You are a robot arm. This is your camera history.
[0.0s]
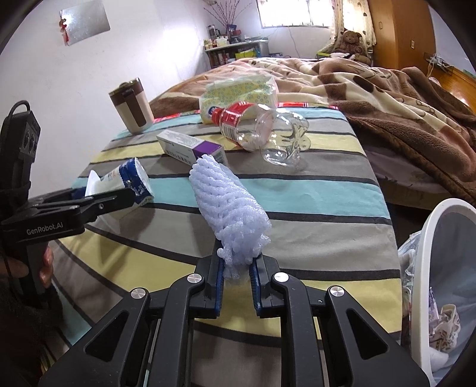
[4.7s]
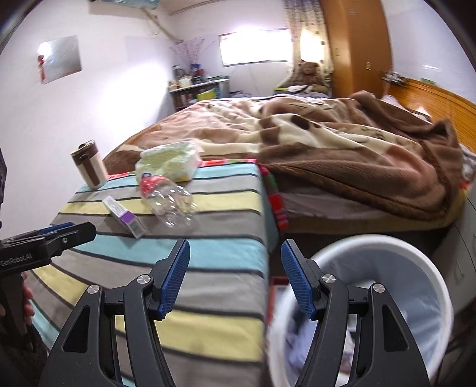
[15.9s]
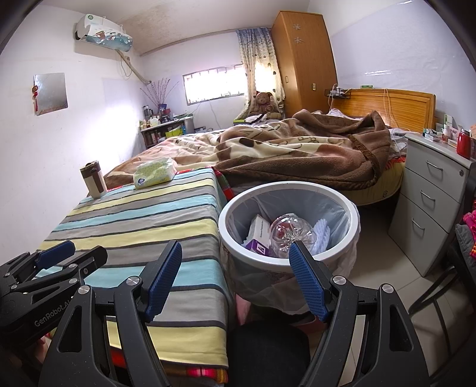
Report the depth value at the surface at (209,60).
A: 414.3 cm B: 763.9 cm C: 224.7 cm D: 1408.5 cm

C

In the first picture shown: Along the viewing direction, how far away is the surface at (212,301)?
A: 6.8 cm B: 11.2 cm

A

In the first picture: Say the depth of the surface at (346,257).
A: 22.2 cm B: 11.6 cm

B

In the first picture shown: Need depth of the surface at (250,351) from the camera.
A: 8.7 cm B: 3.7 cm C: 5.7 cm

A

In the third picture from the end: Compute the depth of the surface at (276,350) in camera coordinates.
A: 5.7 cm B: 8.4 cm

B

